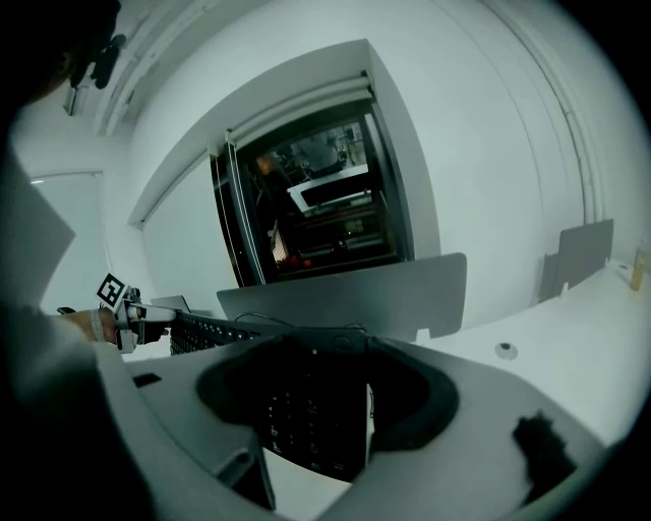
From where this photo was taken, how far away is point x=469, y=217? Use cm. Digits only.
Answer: 33.0
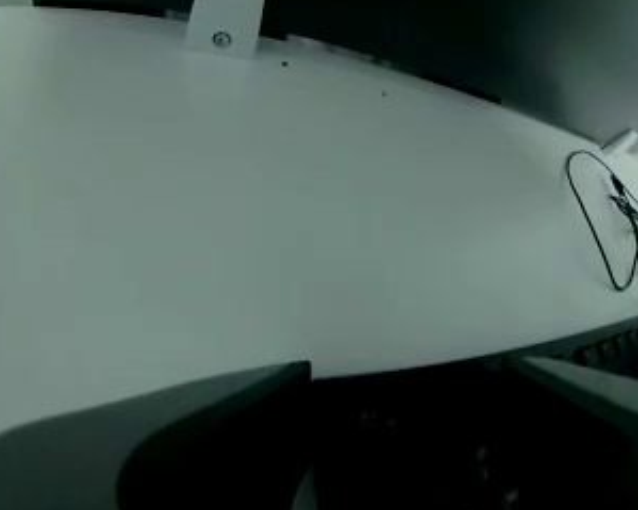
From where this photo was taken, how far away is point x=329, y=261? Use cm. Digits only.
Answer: 13.6
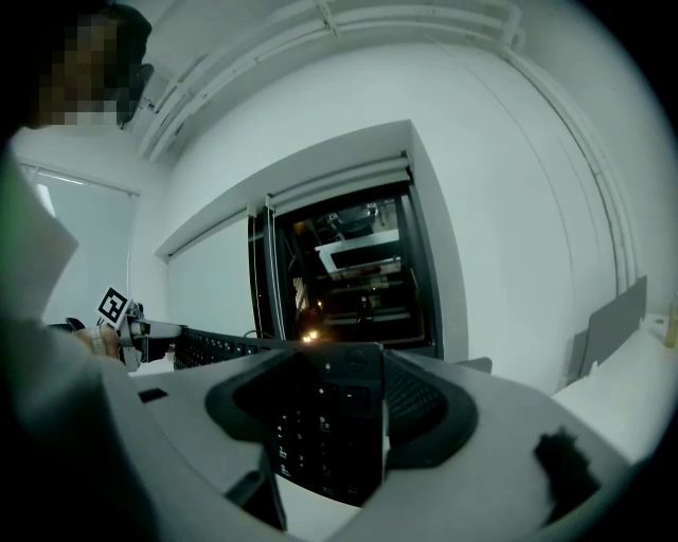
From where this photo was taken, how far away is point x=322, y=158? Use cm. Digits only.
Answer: 59.3
